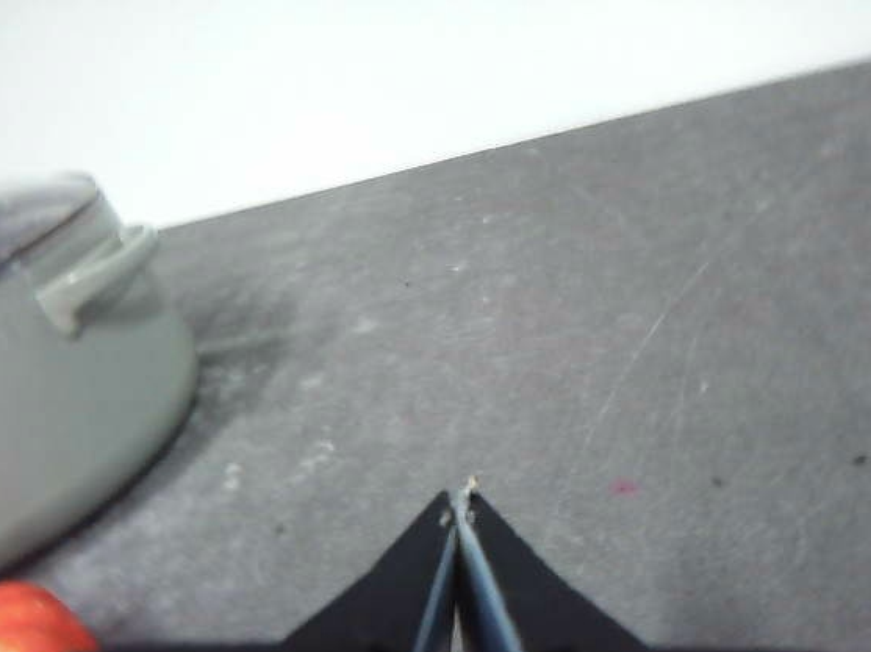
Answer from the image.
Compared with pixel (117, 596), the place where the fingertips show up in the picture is higher.
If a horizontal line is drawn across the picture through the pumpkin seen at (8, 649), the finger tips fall above it.
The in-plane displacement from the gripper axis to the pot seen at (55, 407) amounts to 0.190 m left and 0.064 m down.
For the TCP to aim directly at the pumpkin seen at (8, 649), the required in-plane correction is 0.154 m left and 0.104 m down.
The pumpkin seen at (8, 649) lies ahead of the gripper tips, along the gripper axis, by 0.077 m.
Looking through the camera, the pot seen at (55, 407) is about 0.335 m away.
